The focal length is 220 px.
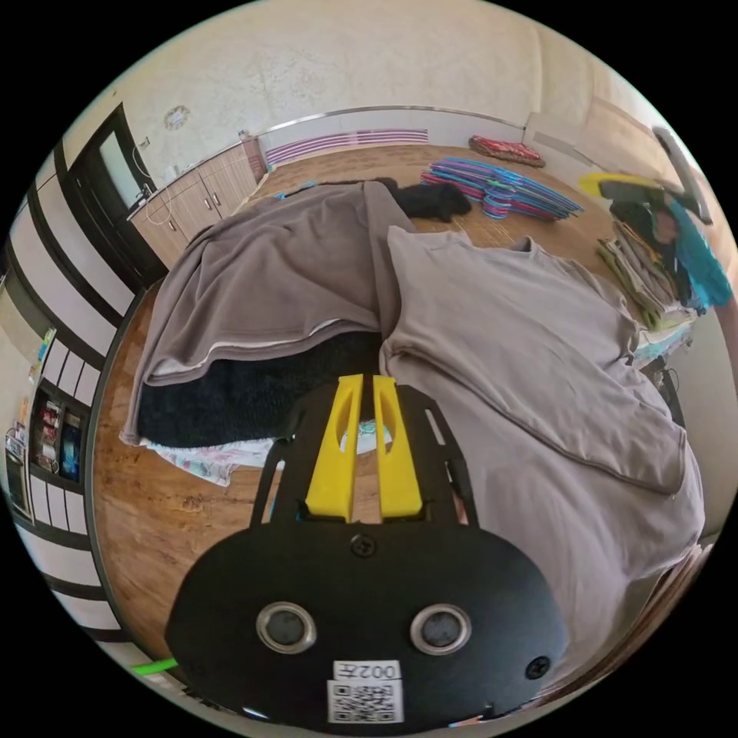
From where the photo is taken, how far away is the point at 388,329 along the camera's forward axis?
0.23 metres

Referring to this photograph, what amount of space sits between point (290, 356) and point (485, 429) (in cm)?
22.8

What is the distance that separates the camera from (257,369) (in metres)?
0.24

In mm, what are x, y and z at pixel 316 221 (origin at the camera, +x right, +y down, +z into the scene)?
(-121, -329, 392)

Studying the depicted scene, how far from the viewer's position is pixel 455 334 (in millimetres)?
215

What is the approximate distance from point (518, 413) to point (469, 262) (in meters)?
0.24

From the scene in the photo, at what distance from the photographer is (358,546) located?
47 mm

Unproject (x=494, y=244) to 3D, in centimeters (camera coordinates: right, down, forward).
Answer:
(25.4, -27.0, 35.9)

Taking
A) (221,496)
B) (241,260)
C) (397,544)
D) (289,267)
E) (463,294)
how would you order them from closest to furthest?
(397,544), (463,294), (289,267), (241,260), (221,496)

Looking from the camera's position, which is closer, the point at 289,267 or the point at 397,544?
the point at 397,544

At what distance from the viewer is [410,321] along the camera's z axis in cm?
21.5

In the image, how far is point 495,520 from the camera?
0.15m

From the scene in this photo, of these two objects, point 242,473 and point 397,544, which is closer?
point 397,544

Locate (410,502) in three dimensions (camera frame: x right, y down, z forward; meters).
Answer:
(0.012, 0.041, 0.061)

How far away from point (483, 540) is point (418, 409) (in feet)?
0.20

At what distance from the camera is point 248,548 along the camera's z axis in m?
0.04

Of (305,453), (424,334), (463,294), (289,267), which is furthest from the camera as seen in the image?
(289,267)

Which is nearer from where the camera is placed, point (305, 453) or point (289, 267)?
point (305, 453)

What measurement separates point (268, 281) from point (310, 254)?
0.09m

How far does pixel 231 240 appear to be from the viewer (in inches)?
15.62

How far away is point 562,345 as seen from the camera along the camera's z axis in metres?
0.23

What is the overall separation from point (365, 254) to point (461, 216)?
321 millimetres

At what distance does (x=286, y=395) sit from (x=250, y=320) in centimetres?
11.9
